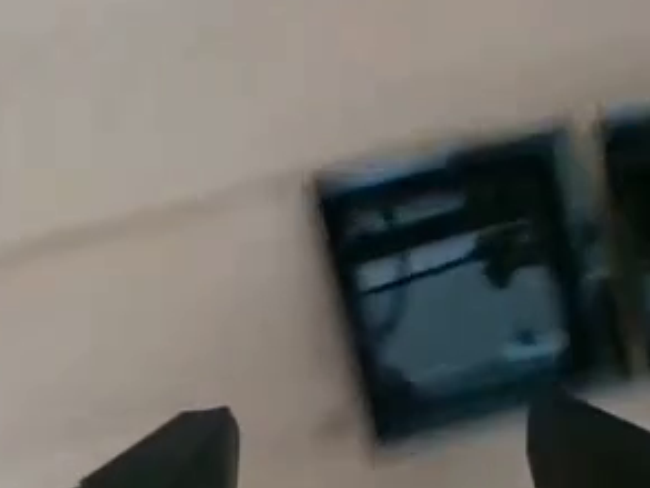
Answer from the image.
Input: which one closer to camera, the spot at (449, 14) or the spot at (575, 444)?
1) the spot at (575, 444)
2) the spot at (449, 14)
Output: 1)
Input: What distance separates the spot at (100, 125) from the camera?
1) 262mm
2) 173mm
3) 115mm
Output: 2)
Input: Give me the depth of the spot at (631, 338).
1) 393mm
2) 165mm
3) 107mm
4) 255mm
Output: 2)
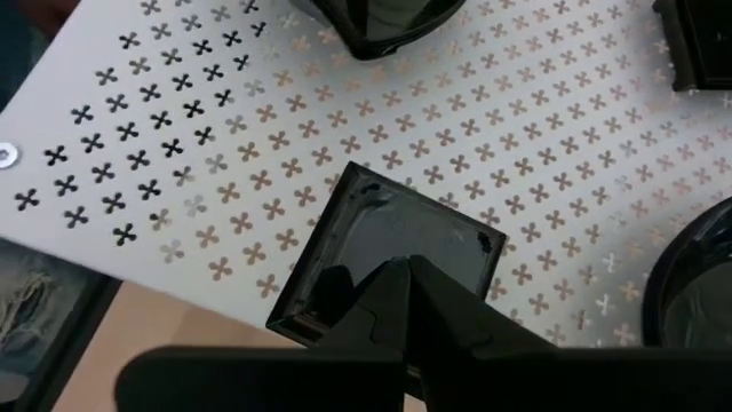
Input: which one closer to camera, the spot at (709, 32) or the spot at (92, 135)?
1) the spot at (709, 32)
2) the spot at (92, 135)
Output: 2)
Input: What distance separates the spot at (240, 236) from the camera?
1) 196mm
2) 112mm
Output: 2)
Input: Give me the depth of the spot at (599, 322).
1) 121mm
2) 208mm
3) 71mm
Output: 1)
